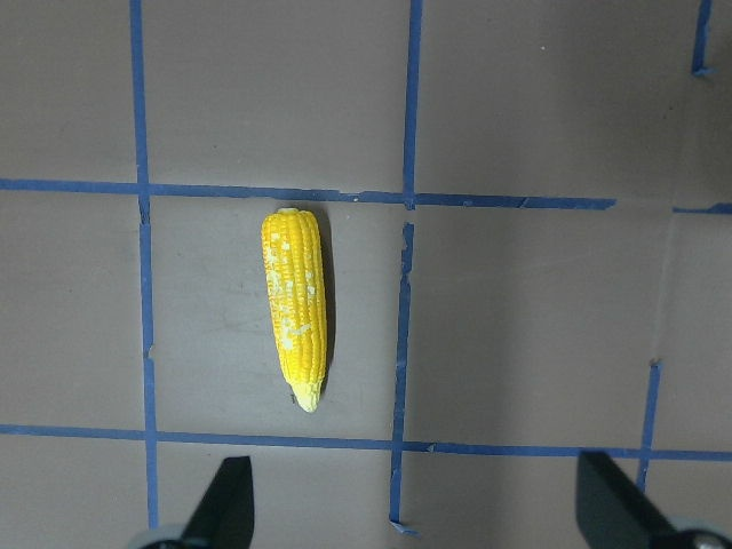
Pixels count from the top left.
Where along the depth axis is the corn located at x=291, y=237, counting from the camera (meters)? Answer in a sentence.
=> The corn sits 0.434m from the camera.
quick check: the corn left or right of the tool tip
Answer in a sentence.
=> Compared with the jaws, the corn is off to the left.
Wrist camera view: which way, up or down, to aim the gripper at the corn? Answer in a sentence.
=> In the gripper's camera frame, the direction toward the corn is up.
